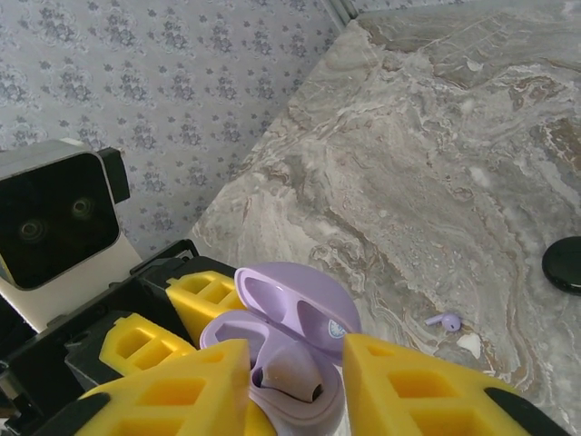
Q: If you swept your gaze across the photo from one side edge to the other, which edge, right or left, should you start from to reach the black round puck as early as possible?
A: right
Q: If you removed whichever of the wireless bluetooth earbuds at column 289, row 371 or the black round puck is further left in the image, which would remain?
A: the black round puck
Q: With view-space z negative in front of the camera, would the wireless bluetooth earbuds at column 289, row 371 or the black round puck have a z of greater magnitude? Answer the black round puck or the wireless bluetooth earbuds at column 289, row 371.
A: the black round puck
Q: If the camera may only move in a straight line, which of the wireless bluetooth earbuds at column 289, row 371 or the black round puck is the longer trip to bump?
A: the black round puck
